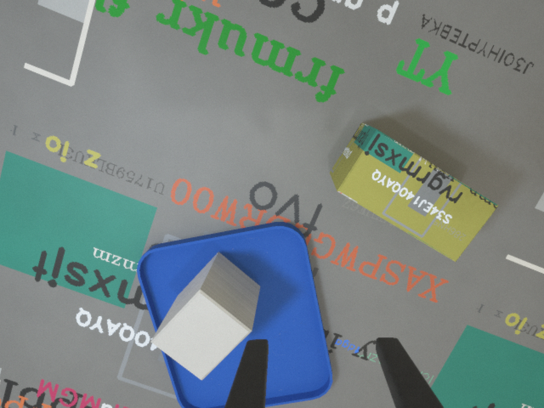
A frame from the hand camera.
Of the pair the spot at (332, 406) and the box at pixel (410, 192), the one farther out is the spot at (332, 406).
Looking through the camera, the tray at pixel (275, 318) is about 0.326 meters away.
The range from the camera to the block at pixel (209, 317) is 0.257 meters.
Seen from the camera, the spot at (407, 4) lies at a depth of 0.265 meters.
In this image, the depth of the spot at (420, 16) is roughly 0.266 meters.
